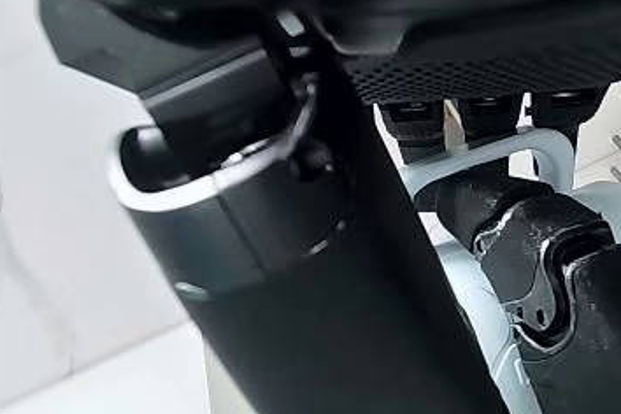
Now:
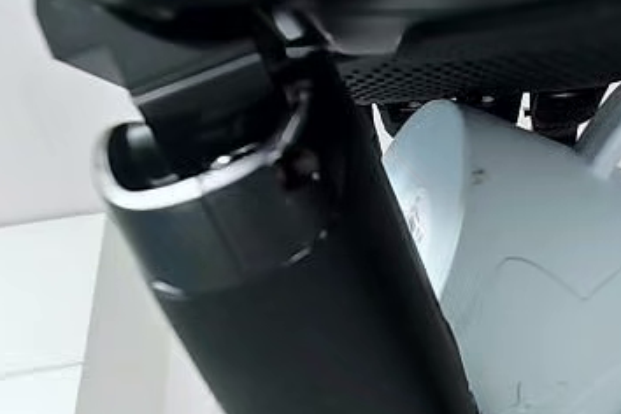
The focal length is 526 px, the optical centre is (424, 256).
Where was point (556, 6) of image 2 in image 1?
on the gripper
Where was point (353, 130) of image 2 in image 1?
on the gripper
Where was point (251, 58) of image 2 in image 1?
on the gripper
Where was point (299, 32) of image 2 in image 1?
on the gripper
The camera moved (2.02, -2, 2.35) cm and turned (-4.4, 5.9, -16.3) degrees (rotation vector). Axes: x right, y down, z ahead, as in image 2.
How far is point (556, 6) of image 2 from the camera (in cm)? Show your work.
Match in image 1: it moves with the camera, so can't triangulate
Depth ≈ 5.4 cm
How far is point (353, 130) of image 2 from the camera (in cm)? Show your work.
Match in image 1: it moves with the camera, so can't triangulate
Depth ≈ 6.1 cm
